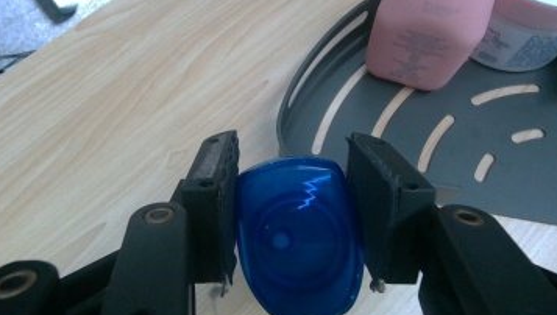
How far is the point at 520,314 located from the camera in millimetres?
50

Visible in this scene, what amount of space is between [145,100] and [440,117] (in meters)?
0.250

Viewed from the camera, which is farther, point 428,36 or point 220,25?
point 220,25

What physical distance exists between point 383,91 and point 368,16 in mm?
68

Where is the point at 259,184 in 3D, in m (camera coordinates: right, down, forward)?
(-0.005, 0.007, 0.094)

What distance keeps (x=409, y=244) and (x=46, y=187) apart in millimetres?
293

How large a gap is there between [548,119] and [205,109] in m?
0.274

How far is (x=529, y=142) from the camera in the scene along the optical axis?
265mm

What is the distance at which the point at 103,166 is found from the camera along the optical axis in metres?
0.275

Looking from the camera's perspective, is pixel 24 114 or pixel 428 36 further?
pixel 24 114

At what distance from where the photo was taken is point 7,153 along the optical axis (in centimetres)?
28.3

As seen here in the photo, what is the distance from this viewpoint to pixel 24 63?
31.8 cm

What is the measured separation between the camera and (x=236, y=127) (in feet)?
0.928

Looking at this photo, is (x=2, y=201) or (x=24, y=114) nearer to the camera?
(x=2, y=201)

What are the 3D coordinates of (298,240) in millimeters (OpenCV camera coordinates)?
(5, 22, 90)

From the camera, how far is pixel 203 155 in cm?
9.3

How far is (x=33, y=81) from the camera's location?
0.309 meters

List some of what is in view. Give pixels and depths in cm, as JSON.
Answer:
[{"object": "rack", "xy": [525, 173], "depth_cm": 25.7}, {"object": "blue-capped bottle", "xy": [298, 247], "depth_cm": 9.0}]
